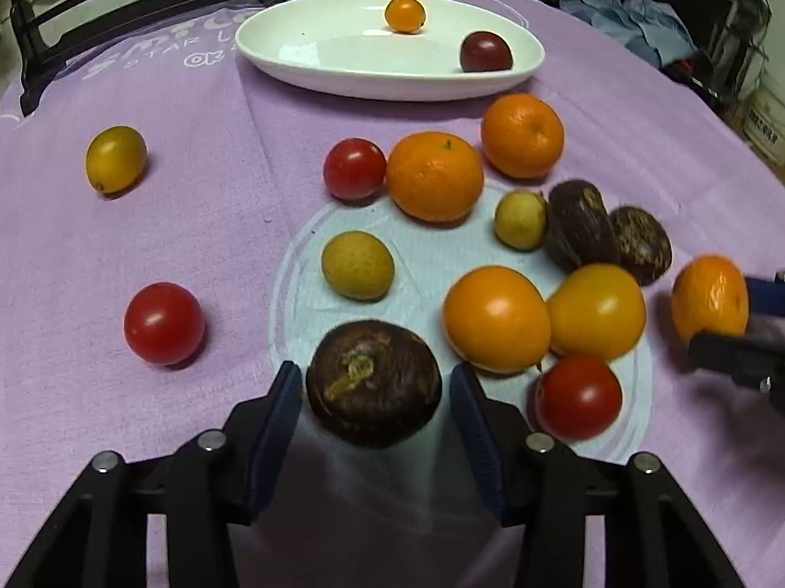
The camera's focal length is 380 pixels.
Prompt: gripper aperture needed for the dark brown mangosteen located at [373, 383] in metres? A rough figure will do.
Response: 0.04 m.

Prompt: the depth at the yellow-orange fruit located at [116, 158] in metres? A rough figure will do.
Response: 0.16 m.

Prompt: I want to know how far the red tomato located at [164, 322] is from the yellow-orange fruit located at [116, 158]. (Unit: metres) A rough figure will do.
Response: 0.12 m.

